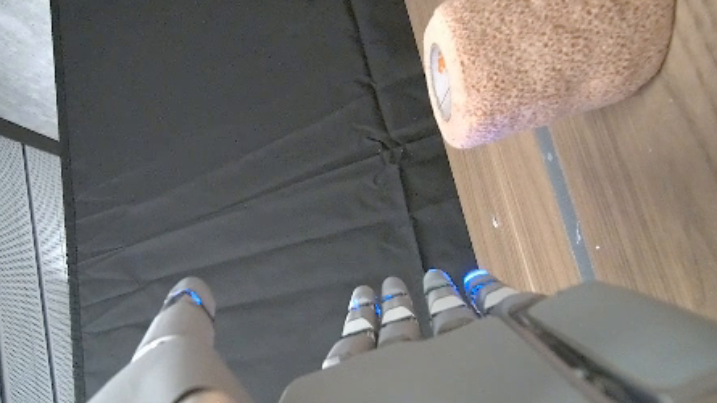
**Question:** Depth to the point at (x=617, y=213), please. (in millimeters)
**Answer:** 209 mm

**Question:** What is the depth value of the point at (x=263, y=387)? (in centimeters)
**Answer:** 61.6 cm

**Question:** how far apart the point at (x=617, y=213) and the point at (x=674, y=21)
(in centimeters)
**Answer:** 8.5 cm

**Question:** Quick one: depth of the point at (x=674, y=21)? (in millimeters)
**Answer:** 159 mm

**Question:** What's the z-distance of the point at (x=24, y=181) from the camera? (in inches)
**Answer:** 54.3 in

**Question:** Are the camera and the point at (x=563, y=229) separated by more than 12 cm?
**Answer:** yep

